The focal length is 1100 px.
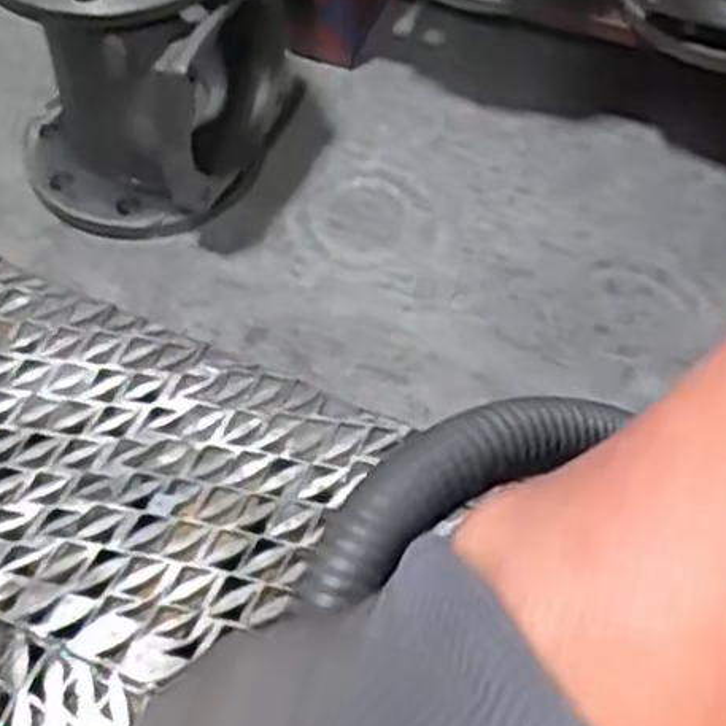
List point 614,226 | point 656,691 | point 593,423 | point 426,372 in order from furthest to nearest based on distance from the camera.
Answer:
1. point 614,226
2. point 426,372
3. point 593,423
4. point 656,691

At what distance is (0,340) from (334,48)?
524 mm

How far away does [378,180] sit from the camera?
3.035 ft

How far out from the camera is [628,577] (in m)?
0.177

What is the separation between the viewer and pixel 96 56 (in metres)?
0.770

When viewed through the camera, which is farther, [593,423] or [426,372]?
[426,372]

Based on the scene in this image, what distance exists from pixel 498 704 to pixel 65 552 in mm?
369

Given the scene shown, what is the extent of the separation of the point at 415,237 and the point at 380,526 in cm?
65.5

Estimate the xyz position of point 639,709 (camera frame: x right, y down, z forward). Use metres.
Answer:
(0.042, 0.053, 0.170)

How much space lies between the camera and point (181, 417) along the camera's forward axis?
1.809ft

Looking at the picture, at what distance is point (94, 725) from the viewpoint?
0.469 metres

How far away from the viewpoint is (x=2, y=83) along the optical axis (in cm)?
94.2

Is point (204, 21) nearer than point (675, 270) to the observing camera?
Yes

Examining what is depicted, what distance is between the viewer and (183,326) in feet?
2.682

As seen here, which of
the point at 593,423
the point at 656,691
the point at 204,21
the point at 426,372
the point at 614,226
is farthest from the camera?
the point at 614,226

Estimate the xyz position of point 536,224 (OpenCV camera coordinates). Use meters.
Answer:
(0.144, -0.115, 0.905)

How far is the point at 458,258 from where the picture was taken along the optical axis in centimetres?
87.8

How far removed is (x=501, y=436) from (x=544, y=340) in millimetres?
577

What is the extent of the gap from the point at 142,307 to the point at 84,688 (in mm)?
402

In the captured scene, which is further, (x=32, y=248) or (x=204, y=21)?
(x=32, y=248)

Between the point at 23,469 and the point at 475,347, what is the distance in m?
0.389

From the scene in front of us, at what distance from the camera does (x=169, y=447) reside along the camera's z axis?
21.36 inches

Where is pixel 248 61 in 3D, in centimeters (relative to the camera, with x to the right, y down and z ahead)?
(-8.7, -22.9, 82.6)
